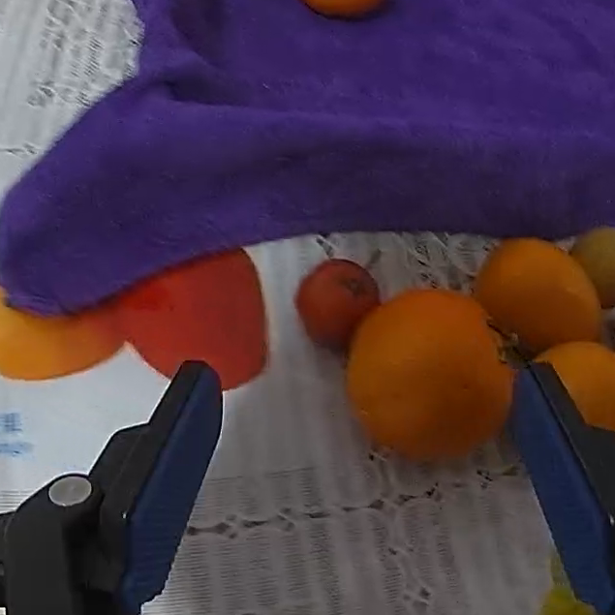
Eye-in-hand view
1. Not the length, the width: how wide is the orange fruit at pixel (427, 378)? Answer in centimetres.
about 3.8 cm
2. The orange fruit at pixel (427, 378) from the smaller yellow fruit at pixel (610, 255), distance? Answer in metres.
about 0.086 m
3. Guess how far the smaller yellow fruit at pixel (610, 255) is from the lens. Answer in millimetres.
about 181 mm
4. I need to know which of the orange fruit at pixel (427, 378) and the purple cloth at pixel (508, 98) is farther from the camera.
the purple cloth
